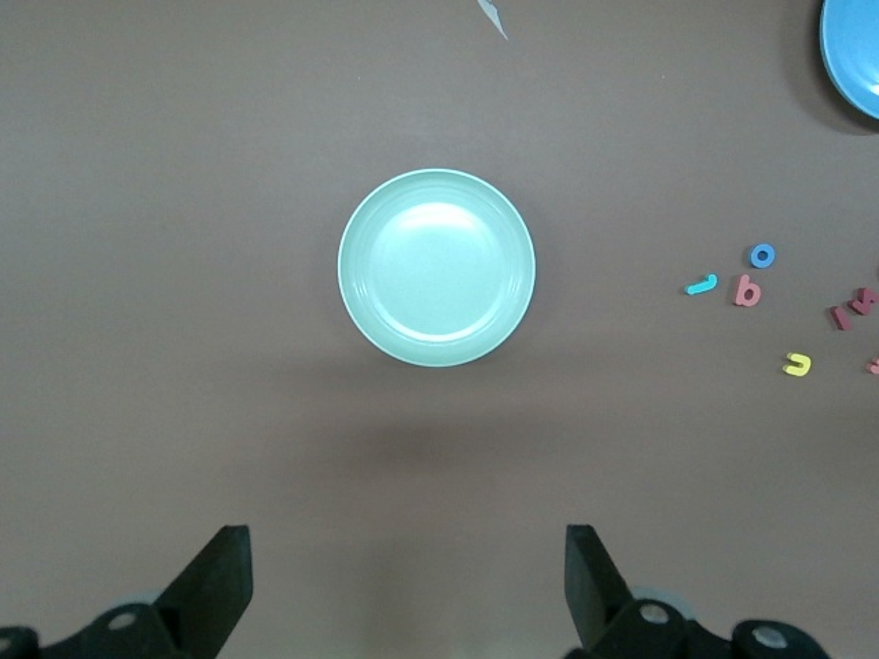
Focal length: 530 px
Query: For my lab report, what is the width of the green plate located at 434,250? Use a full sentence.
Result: Side to side, the width of the green plate located at 434,250 is about 19.7 cm.
